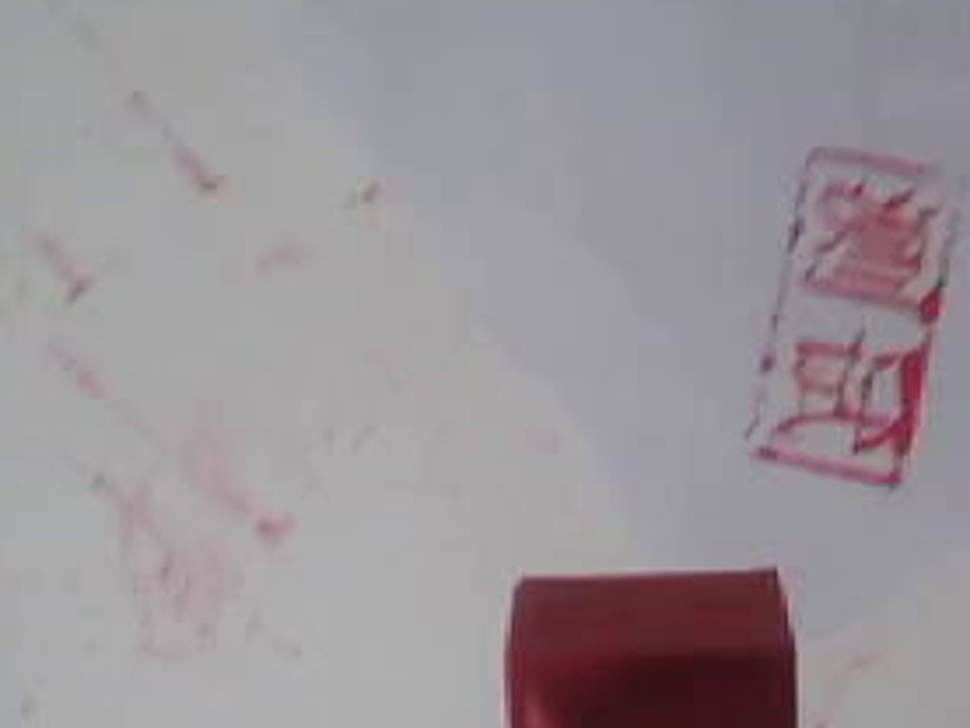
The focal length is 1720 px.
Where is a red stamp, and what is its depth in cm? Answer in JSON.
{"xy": [873, 215], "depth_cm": 20.9}
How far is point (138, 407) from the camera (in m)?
0.220
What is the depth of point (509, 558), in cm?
22.1
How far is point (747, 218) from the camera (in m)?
0.210
